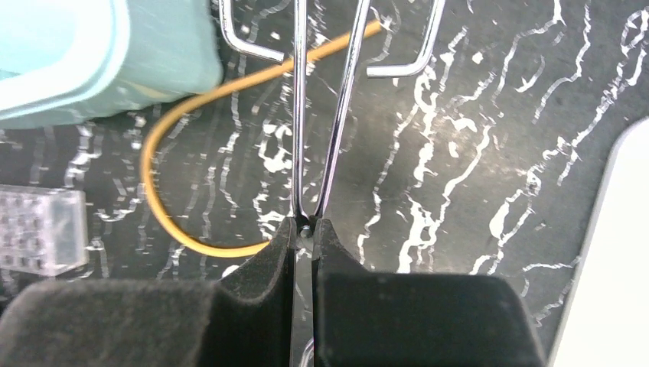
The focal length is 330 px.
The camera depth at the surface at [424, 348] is 3 centimetres.
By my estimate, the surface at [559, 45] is 23 centimetres from the camera.
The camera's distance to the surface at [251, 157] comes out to 28 centimetres.
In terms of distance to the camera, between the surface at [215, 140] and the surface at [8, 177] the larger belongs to the surface at [8, 177].
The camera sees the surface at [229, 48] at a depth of 28 centimetres.
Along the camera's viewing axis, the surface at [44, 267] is 30 centimetres out.
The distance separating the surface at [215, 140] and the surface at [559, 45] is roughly 27 centimetres.
